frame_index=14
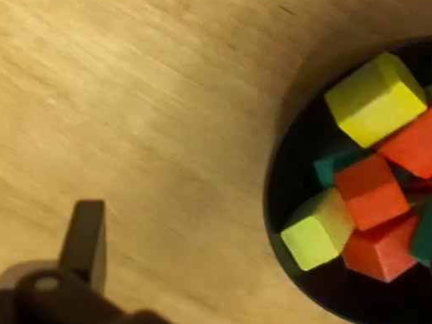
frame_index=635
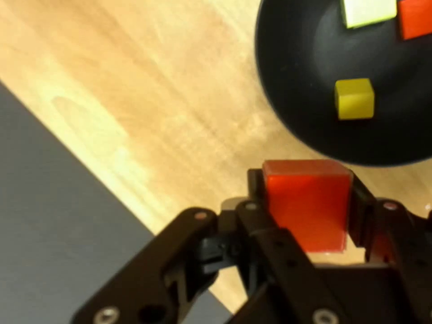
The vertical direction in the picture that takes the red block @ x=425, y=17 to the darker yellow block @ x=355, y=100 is down.
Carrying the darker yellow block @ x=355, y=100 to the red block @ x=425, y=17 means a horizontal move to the right in the frame.
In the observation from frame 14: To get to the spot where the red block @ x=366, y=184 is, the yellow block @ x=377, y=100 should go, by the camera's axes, 0.0 inches to the left, 1.7 inches down and 0.6 inches forward.
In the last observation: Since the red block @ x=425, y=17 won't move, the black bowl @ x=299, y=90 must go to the right in the image to meet it.
